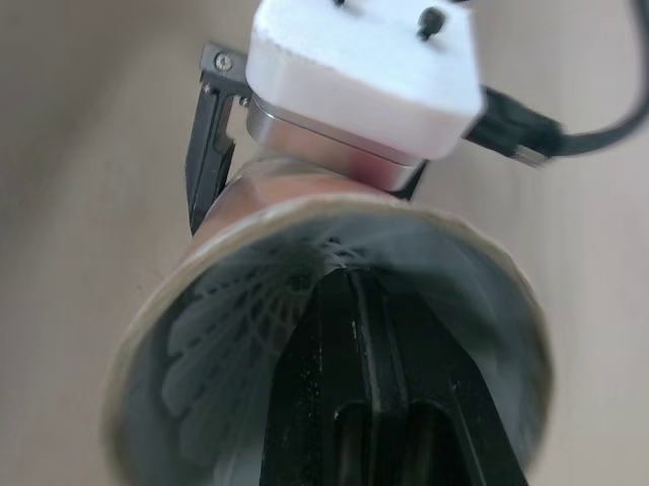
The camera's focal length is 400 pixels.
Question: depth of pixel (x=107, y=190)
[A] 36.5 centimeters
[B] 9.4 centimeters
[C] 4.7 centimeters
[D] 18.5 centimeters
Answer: [D]

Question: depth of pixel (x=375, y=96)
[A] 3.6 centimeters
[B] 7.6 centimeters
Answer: [B]

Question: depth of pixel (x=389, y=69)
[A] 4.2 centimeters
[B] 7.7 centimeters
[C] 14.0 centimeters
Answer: [B]

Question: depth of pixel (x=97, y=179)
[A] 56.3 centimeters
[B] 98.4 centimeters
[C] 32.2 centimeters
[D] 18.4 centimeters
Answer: [D]

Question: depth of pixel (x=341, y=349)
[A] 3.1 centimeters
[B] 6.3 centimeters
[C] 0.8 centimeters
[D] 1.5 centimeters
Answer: [B]

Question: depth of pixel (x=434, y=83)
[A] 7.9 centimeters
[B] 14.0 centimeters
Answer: [A]

